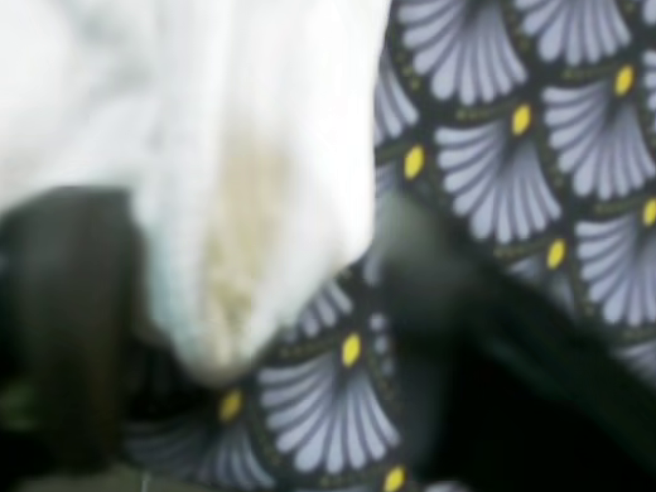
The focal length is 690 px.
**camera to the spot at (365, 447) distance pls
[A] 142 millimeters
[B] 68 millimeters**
[A] 142 millimeters

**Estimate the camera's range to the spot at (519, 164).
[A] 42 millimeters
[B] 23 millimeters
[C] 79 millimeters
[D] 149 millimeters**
[D] 149 millimeters

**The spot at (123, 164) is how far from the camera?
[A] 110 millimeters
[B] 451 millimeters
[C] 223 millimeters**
[A] 110 millimeters

